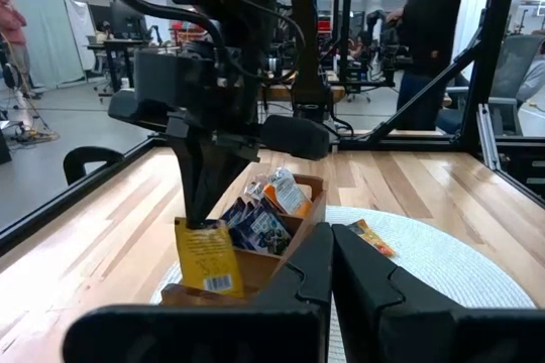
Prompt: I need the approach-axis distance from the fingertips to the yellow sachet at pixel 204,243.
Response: approximately 144 millimeters

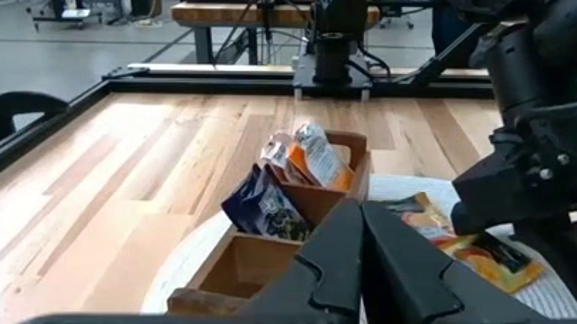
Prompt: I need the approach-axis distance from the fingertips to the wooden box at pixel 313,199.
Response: approximately 223 millimeters

